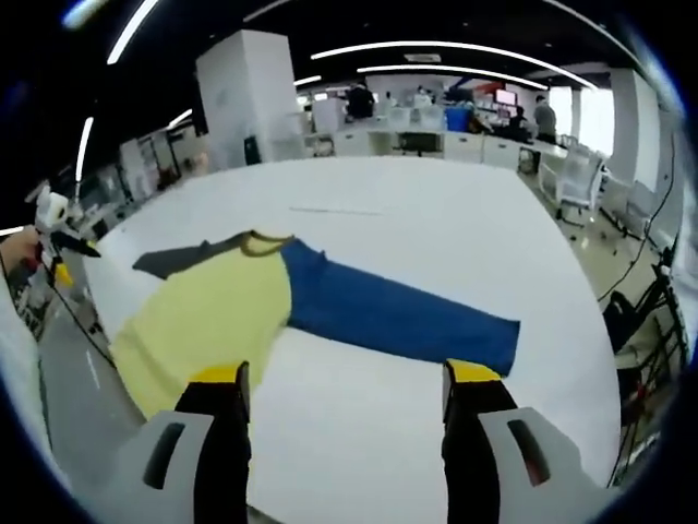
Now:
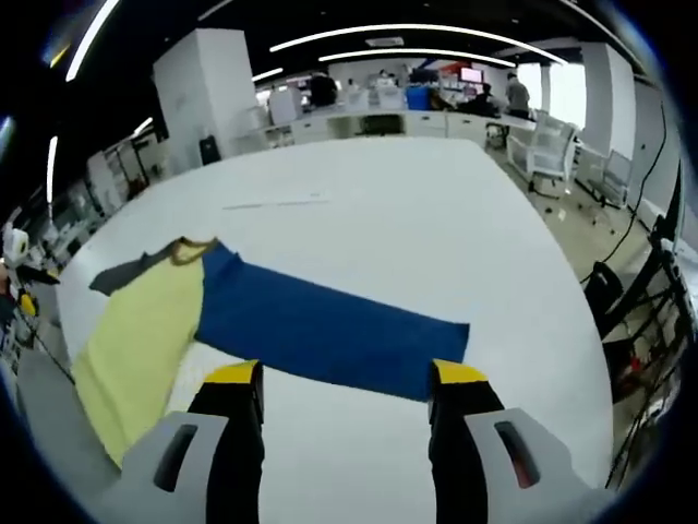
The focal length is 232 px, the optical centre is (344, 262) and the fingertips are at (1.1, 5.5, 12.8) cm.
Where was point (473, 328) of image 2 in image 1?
[521, 326]
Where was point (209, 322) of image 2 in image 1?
[305, 311]
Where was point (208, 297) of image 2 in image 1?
[297, 288]
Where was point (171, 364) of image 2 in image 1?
[260, 347]
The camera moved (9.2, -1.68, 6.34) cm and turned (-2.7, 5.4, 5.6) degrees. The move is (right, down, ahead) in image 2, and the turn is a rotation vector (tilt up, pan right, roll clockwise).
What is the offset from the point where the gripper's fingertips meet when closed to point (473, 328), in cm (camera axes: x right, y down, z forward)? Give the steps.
Same point in image 1: (521, 326)
Lens distortion: too large to triangulate
Depth by eye ≈ 20.8 cm
Right of the camera ≈ 13.4 cm
Down from the camera ≈ 6.9 cm
From the fingertips = (right, down, depth) − fingertips = (13.4, 6.9, 20.8) − (1.1, 5.5, 12.8) = (12.3, 1.4, 8.0) cm
If I closed now, would that point be between the fingertips? no
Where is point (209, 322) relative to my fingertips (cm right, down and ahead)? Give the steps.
Same point in image 1: (305, 311)
Lens distortion: too large to triangulate
Depth by eye ≈ 25.8 cm
Right of the camera ≈ -17.5 cm
Down from the camera ≈ 7.8 cm
From the fingertips = (right, down, depth) − fingertips = (-17.5, 7.8, 25.8) − (1.1, 5.5, 12.8) = (-18.6, 2.3, 13.0) cm
If I closed now, would that point be between the fingertips? no
